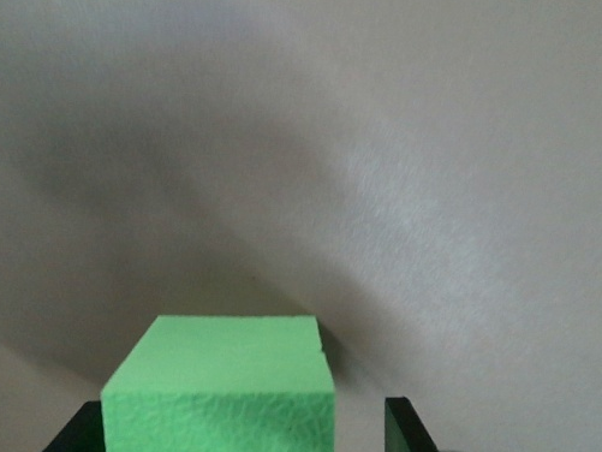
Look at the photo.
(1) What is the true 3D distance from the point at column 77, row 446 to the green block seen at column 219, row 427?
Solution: approx 40 millimetres
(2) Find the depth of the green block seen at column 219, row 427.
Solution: It's roughly 117 millimetres from the lens.
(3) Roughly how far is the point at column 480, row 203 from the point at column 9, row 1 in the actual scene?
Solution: The distance is about 183 millimetres.
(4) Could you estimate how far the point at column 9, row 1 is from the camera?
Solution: The depth is 159 millimetres.
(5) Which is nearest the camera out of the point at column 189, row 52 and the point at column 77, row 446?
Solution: The point at column 77, row 446, by the look of it.
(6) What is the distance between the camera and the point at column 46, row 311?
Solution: Its depth is about 172 millimetres.
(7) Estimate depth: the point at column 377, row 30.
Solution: Approximately 165 millimetres.
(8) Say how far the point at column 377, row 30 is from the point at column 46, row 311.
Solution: Estimated: 160 millimetres.
